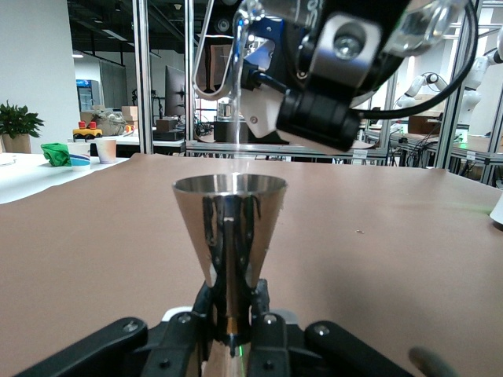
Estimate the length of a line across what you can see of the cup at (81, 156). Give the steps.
Actual size ≈ 5.7 cm
Endpoints: (70, 156), (89, 156)
Size in pixels = 89 - 70 = 19 px
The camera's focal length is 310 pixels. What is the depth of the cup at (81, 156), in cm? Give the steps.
Distance = focal length × actual size / size in pixels = 310 × 5.7 / 19 = 93.0 cm
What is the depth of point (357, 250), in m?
0.448
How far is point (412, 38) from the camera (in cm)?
16.7
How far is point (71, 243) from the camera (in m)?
0.437
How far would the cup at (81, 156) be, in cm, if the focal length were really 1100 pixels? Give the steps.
Distance = focal length × actual size / size in pixels = 1100 × 5.7 / 19 = 330.0 cm
